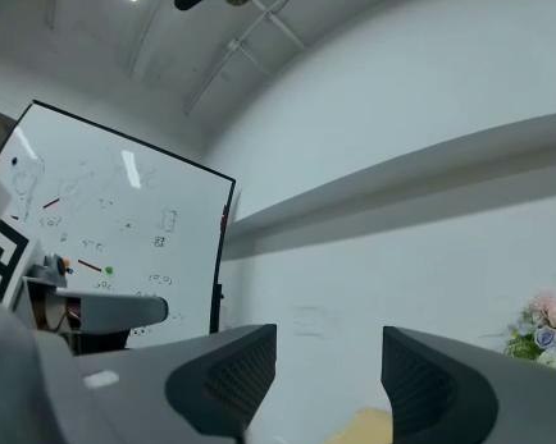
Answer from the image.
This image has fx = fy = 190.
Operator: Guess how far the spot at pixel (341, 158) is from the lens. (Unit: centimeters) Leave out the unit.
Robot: 59.6
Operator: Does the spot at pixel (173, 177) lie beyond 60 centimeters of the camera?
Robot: yes
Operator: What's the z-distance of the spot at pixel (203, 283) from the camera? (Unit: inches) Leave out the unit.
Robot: 33.0
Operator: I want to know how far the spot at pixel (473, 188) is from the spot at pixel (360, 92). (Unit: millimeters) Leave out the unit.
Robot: 552
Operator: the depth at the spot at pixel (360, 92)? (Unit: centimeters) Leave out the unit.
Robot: 63.6
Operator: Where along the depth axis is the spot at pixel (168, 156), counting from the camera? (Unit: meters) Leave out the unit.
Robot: 0.894
